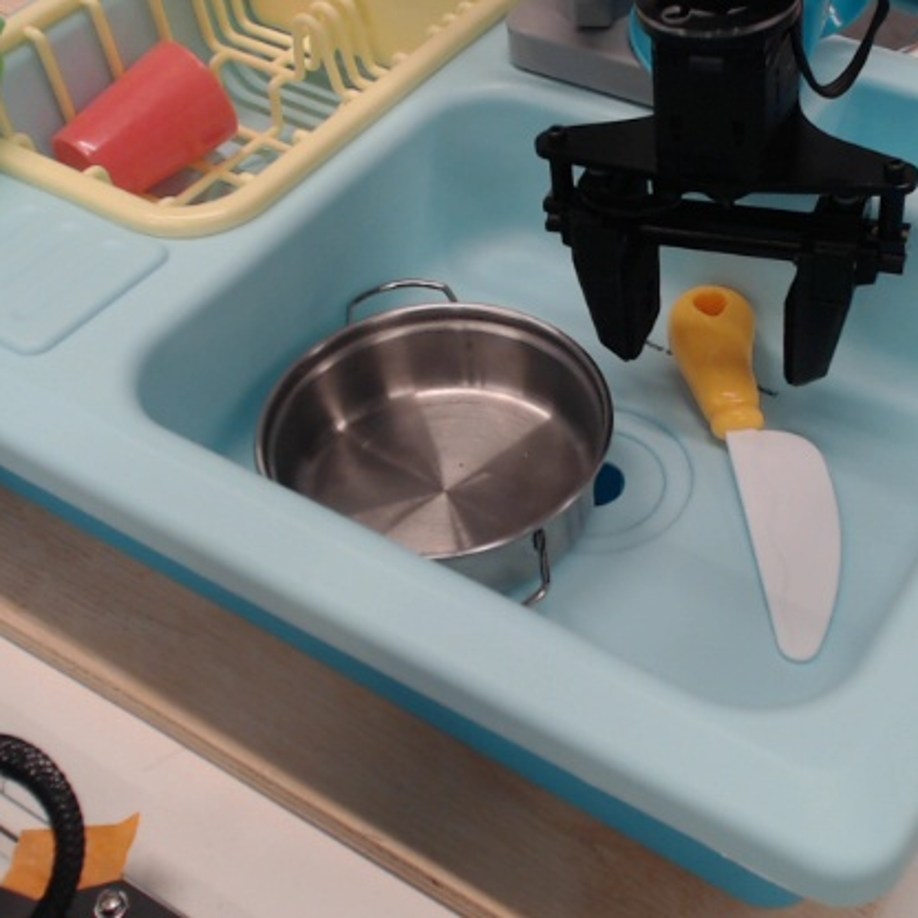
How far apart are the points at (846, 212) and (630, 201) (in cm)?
6.1
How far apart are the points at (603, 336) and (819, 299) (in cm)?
6.8
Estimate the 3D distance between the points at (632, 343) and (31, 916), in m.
0.22
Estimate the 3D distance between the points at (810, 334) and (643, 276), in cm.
5.8
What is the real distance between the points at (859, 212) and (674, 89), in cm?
5.9
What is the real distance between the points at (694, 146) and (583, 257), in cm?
4.9
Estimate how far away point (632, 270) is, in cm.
38.6
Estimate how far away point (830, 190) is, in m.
0.34
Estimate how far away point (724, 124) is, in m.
0.34
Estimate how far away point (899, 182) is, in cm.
33.9
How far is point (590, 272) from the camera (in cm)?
37.8
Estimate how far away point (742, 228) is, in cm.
36.2
